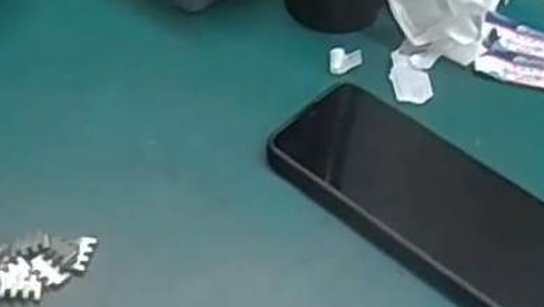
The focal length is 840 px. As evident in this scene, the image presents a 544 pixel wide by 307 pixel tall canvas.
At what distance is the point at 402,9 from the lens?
0.53 metres

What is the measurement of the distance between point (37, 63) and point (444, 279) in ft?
0.91

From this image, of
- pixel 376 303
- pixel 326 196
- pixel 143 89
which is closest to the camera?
pixel 376 303

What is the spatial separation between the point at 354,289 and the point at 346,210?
0.160 feet

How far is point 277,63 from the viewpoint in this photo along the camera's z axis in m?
0.53

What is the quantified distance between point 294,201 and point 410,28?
0.513ft

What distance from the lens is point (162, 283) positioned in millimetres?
409

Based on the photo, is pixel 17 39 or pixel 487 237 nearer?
pixel 487 237

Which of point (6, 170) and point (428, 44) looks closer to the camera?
point (6, 170)

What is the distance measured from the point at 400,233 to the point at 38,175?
7.63 inches

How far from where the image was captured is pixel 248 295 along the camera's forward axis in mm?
410

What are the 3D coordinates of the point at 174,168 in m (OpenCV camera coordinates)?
(-0.054, 0.008, 0.460)

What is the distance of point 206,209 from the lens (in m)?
0.44

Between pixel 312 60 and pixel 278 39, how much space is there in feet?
0.10

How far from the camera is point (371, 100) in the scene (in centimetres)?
50.3

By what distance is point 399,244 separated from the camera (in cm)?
43.6

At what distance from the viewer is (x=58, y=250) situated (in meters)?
0.41

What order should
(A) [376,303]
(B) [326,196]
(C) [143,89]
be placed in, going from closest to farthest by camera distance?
(A) [376,303] < (B) [326,196] < (C) [143,89]

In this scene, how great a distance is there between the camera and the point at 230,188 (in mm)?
453

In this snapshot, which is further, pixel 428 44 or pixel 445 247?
pixel 428 44

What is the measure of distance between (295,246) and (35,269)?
0.13m

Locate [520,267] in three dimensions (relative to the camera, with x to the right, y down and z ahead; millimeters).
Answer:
(123, 56, 429)

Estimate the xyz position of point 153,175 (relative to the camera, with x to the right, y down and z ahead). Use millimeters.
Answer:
(-64, 12, 455)
